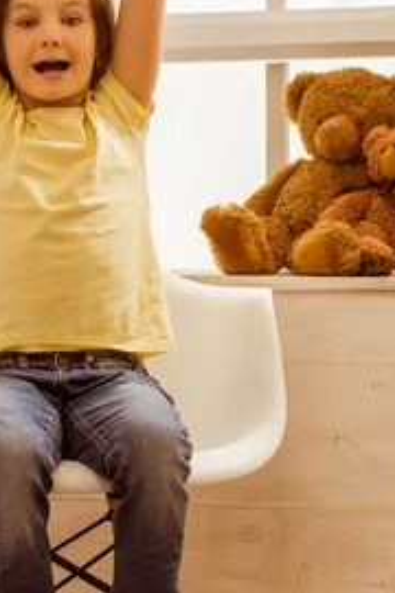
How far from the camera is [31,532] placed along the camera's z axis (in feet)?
6.95

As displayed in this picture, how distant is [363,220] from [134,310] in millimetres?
470

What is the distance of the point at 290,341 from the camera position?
262 centimetres

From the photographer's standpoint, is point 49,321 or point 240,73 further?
point 240,73

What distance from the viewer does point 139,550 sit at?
2.16 metres

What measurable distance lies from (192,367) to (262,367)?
15 centimetres

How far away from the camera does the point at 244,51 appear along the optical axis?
2922 mm

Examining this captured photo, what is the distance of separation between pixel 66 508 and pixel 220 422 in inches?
13.0

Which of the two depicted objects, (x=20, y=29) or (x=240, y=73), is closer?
(x=20, y=29)

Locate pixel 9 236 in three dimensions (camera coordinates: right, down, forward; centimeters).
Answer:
(-23, -7, 235)

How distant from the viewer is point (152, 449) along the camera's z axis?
216 centimetres

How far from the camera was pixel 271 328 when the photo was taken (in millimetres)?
2439

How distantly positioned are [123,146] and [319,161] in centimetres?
42

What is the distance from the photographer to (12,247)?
2.35 m

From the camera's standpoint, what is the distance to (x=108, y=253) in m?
2.35

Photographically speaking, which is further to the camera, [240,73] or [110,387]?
[240,73]

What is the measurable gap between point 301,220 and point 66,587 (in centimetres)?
61

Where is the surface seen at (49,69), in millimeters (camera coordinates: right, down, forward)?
(-185, -283, 2410)

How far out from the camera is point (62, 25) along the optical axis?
2401 millimetres

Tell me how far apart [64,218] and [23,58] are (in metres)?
0.22

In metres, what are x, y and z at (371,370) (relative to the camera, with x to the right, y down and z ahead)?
(0.23, 0.10, 2.57)
